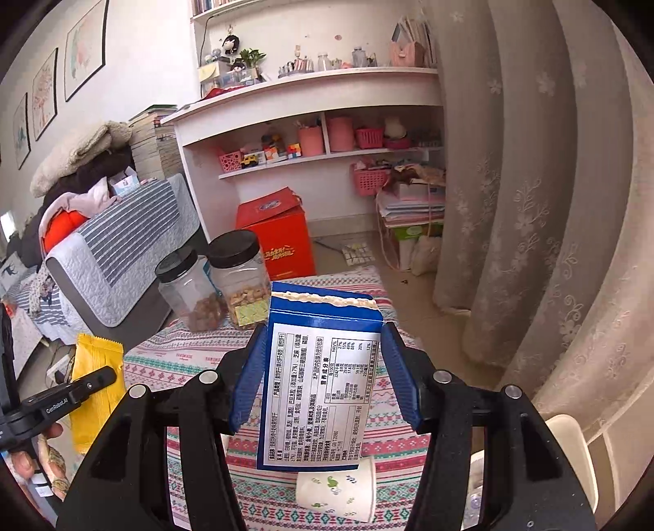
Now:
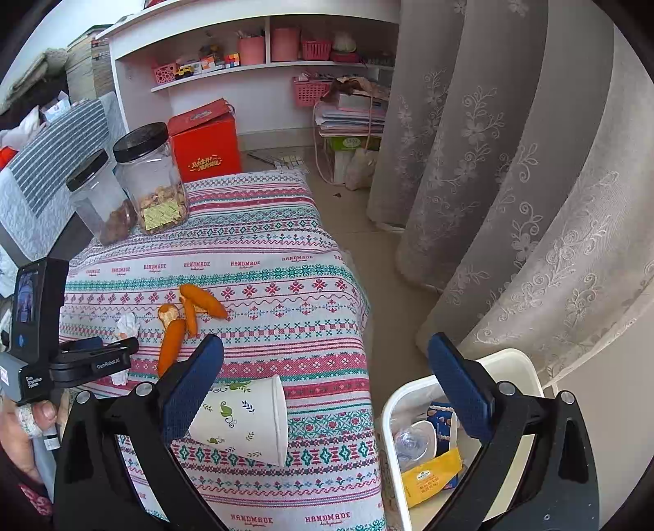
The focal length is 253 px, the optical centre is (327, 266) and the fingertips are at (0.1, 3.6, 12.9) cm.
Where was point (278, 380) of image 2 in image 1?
[372, 459]
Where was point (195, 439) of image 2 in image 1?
[299, 505]
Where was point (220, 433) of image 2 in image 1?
[325, 500]
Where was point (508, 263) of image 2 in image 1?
[557, 345]
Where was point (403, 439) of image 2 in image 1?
[473, 499]
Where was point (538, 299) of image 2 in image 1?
[579, 373]
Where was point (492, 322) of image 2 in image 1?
[544, 396]
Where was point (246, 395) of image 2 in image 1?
[350, 471]
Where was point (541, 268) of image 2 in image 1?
[581, 348]
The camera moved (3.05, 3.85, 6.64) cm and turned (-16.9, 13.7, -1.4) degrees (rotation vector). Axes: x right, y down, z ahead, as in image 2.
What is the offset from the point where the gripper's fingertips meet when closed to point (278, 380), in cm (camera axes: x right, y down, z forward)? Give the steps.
In image 1: (372, 459)
Lens distortion: too large to triangulate
Depth ≈ 19.5 cm
Right of the camera ≈ -4.1 cm
Down from the camera ≈ 9.6 cm
From the fingertips = (right, down, depth) − fingertips = (-4.1, 9.6, 19.5) − (0.1, 3.6, 12.9) = (-4.2, 6.0, 6.6) cm
Between the fingers? no
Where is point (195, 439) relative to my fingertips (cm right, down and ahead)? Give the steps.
In image 1: (299, 505)
Lens distortion: too large to triangulate
Depth ≈ 15.4 cm
Right of the camera ≈ -11.2 cm
Down from the camera ≈ 14.7 cm
From the fingertips = (right, down, depth) − fingertips = (-11.2, 14.7, 15.4) − (0.1, 3.6, 12.9) = (-11.3, 11.1, 2.5) cm
Between the fingers? no
